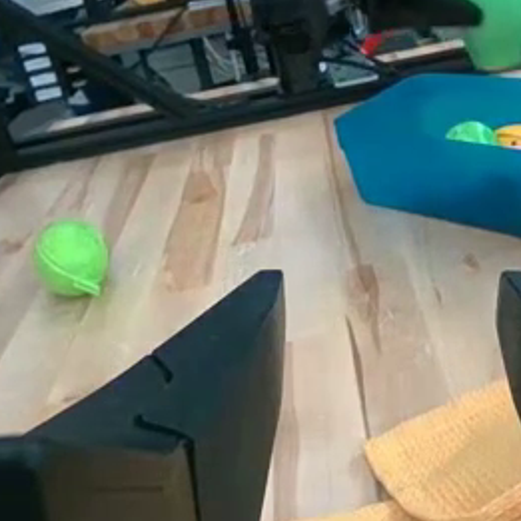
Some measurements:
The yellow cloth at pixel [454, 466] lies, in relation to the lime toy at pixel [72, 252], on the right side of it in the image.
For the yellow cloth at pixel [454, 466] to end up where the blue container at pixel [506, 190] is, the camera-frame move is 5.7 centimetres right, 11.4 centimetres up and 14.7 centimetres forward.
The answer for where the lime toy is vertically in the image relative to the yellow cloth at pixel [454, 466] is up.
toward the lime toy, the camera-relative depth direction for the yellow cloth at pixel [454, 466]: farther
